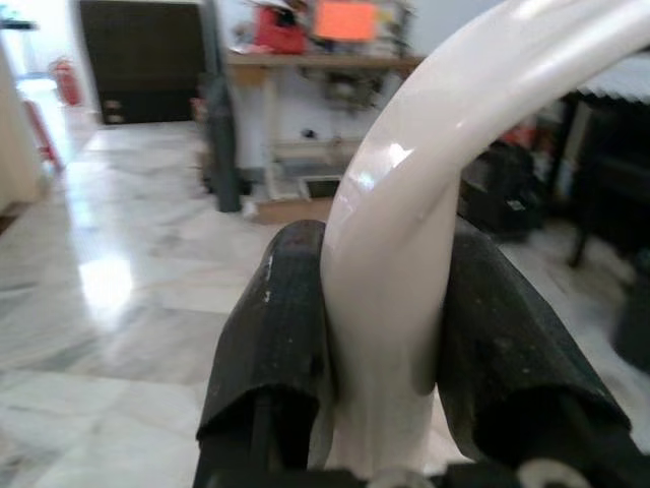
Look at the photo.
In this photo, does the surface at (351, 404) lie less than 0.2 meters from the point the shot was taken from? Yes.
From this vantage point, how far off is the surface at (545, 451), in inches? 3.3 inches.
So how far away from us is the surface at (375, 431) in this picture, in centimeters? 7.7 centimeters.
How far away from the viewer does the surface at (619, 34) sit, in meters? 0.079 meters.
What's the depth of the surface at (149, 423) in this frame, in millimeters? 937 millimeters.
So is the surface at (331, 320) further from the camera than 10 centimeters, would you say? No.
